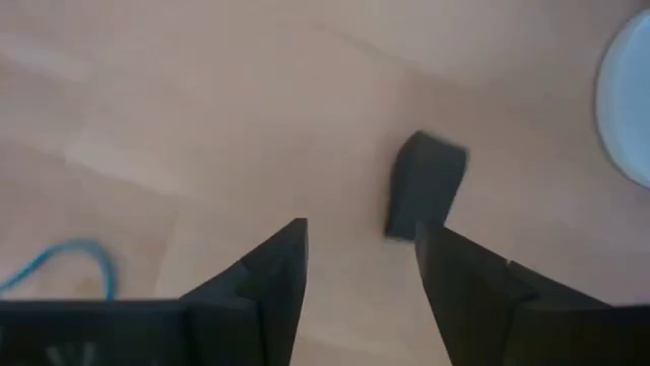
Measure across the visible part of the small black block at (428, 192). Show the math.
Physical size ≈ 3.0 cm
Edges: (390, 178), (452, 202)
Apparent size = √((452 - 390)² + (202 - 178)²) = 66 px
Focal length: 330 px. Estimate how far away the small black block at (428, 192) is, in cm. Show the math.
Distance = focal length × physical size / apparent size = 330 × 3.0 / 66 = 15.0 cm
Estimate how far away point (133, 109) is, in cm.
14.4
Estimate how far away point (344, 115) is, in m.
0.16
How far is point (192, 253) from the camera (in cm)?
15.1
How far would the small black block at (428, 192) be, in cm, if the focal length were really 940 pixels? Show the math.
Distance = focal length × physical size / apparent size = 940 × 3.0 / 66 = 42.7 cm
